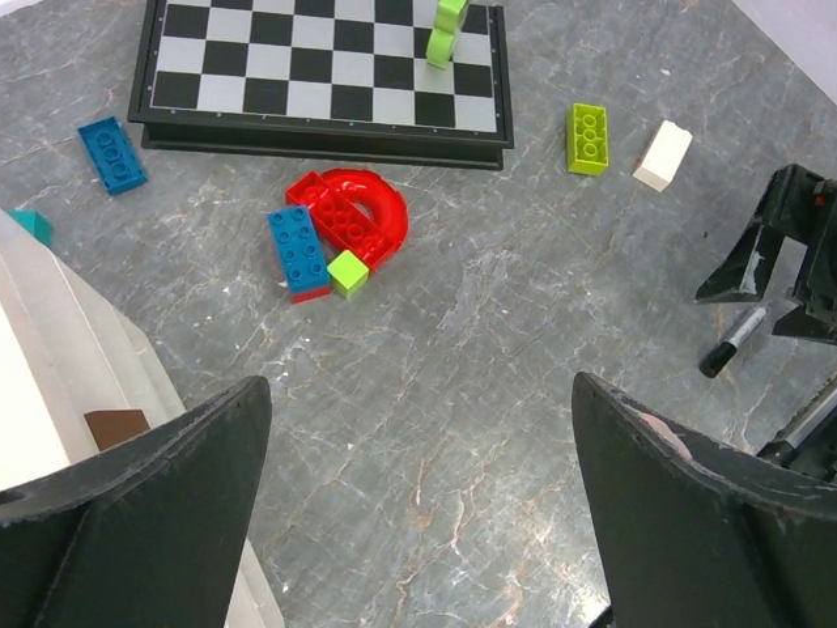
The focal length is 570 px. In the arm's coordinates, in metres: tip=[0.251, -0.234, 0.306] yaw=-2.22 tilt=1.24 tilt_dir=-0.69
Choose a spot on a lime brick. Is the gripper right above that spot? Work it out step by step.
Lime brick: at (589, 143)
Spot straight below the gripper: (372, 475)
Gap right in the picture ≈ 0.191 m
Gap up in the picture ≈ 0.296 m
Picture right, in the arm's axes = (cos(yaw), sin(yaw)) = (cos(-2.22), sin(-2.22)) = (-0.605, -0.797)
Picture up, in the arm's axes = (-sin(yaw), cos(yaw)) = (0.797, -0.605)
Move = gap right × picture right + gap up × picture up = 0.191 × (-0.605, -0.797) + 0.296 × (0.797, -0.605) = (0.120, -0.331) m
Target = tip + move = (0.251, -0.234) + (0.120, -0.331) = (0.371, -0.565) m
Distance to move = √(0.120² + (-0.331)²) = 0.352 m
Lined up (within 0.02 m)? 0.352 ≥ 0.02, so no
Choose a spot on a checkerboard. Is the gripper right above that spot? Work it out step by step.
Checkerboard: at (300, 59)
Spot straight below the gripper: (372, 475)
Gap right in the picture ≈ -0.074 m
Gap up in the picture ≈ 0.338 m
Picture right, in the arm's axes = (cos(yaw), sin(yaw)) = (cos(-2.22), sin(-2.22)) = (-0.605, -0.797)
Picture up, in the arm's axes = (-sin(yaw), cos(yaw)) = (0.797, -0.605)
Move = gap right × picture right + gap up × picture up = -0.074 × (-0.605, -0.797) + 0.338 × (0.797, -0.605) = (0.314, -0.146) m
Target = tip + move = (0.251, -0.234) + (0.314, -0.146) = (0.565, -0.380) m
Distance to move = √(0.314² + (-0.146)²) = 0.346 m
Lined up (within 0.02 m)? 0.346 ≥ 0.02, so no
